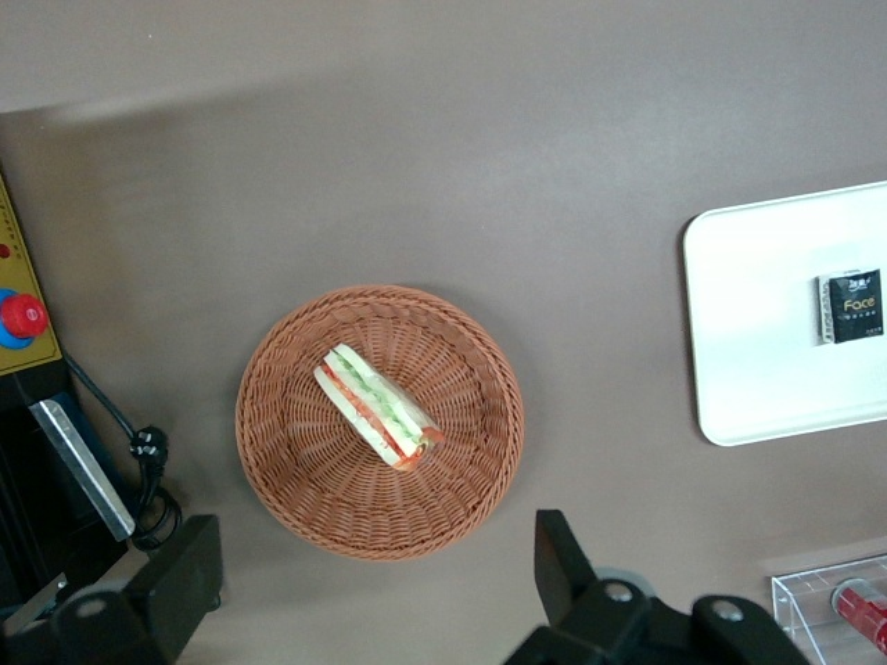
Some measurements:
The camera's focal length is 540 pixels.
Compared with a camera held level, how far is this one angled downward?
82°
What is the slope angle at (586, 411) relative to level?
0°
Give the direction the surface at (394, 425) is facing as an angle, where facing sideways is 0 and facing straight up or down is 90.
51°
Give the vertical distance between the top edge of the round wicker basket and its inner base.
4.4cm
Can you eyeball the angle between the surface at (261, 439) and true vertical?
26°
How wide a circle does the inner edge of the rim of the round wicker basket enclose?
27.2cm
